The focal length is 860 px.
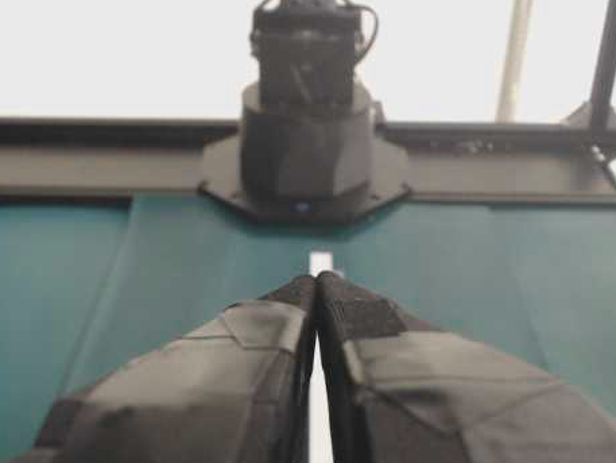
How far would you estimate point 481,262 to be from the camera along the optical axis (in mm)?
643

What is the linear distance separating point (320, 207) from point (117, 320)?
0.203m

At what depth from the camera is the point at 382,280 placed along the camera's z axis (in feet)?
2.040

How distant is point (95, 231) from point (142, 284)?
0.322 feet

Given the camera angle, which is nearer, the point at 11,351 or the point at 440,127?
the point at 11,351

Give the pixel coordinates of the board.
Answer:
(321, 262)

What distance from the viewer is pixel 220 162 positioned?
0.784 m

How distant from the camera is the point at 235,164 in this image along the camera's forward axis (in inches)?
30.75

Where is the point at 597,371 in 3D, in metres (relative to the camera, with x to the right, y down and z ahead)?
(0.179, 0.087, 0.527)

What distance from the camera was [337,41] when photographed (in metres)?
0.634

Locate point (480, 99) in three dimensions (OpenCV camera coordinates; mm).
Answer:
(253, -194, 1261)

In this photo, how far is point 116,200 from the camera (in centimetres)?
73.5

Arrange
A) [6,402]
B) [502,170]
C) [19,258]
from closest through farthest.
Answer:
[6,402]
[19,258]
[502,170]

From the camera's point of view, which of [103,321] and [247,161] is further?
[247,161]

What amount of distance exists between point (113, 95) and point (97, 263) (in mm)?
646

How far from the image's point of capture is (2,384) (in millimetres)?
524

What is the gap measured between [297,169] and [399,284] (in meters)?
0.142

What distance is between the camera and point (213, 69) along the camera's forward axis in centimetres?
121.8
